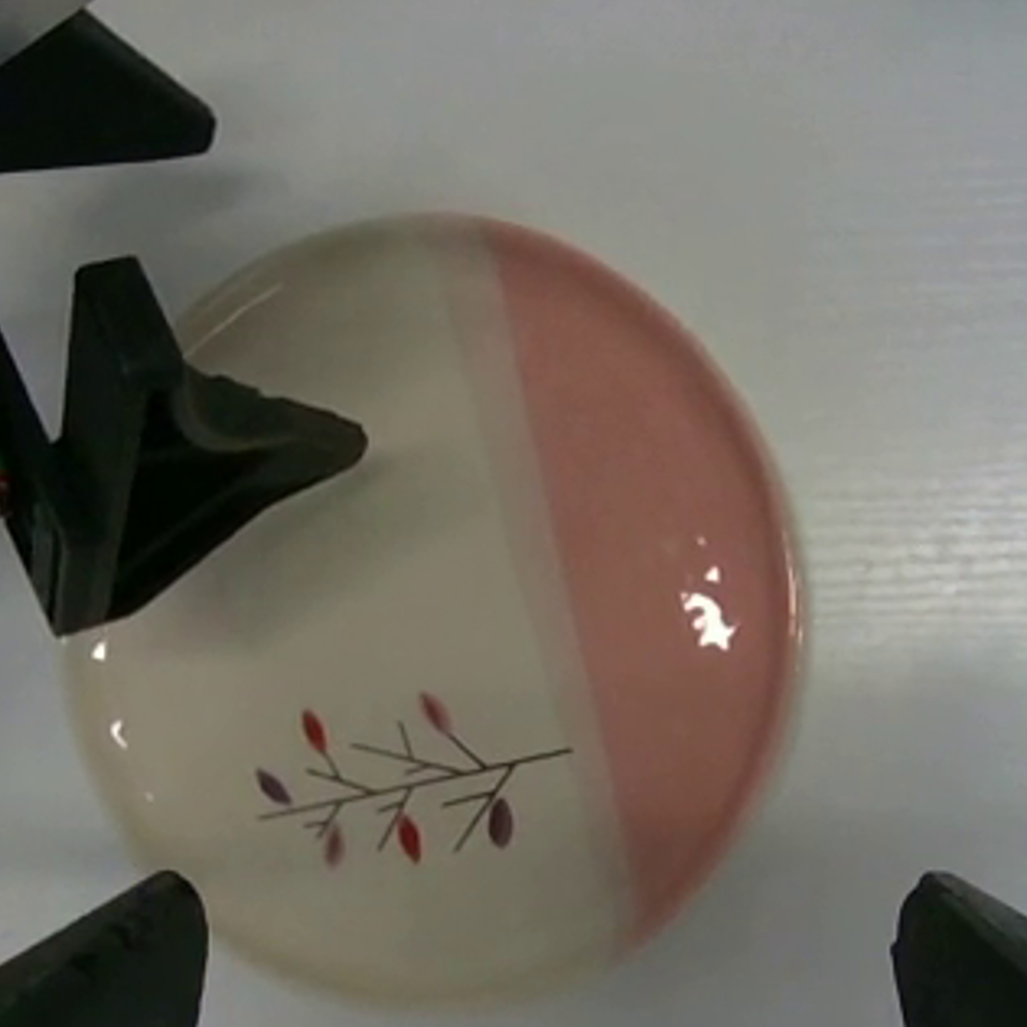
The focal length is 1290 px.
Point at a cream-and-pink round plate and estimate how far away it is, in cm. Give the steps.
Position in the image: (451, 728)
Edge pixels: (322, 984), (578, 254)
Span in the image = √((578 - 322)² + (984 - 254)²) = 774 px
Physical span ≈ 20.6 cm
Depth = focal length · physical span / span in the image = 1290 · 20.6 / 774 = 34.3 cm
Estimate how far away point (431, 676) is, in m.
0.341
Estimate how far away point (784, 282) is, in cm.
32.4
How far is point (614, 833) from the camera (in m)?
0.329
